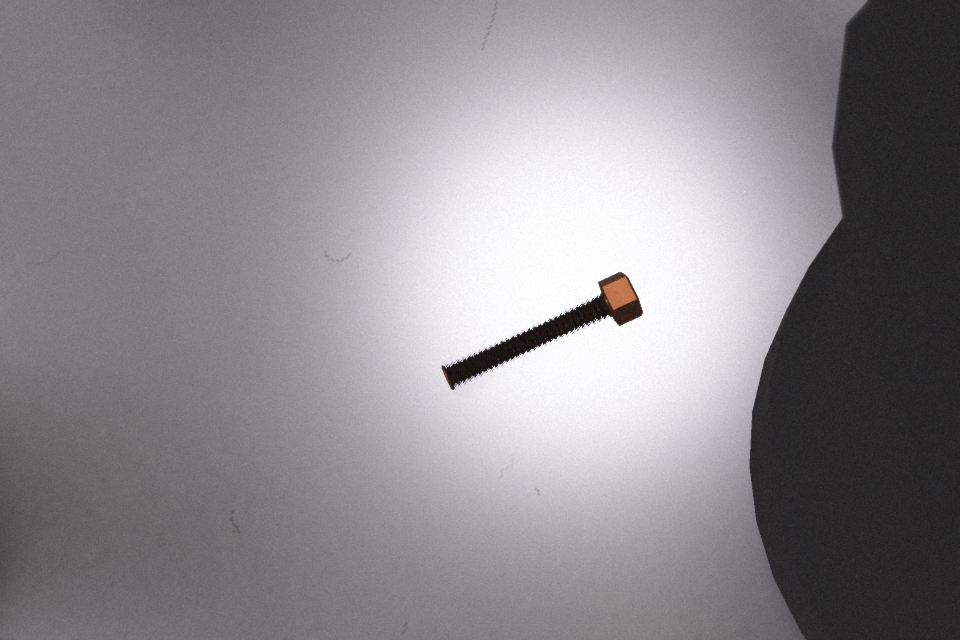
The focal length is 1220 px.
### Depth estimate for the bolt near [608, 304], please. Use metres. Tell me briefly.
The bolt near [608, 304] sits about 0.213m away.

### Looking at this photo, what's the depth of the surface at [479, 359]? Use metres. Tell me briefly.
Its depth is about 0.214m.

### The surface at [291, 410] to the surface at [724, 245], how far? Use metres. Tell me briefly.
Around 0.084m, point to point.

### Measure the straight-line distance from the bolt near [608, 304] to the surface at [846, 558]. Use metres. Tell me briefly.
About 0.062m apart.

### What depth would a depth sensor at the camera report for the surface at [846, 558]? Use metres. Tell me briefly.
0.171m or so.

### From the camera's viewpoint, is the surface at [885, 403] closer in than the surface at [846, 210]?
no

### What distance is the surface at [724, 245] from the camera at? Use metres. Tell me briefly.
0.219m, roughly.

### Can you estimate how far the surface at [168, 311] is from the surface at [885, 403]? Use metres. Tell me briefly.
My estimate is 0.129m.

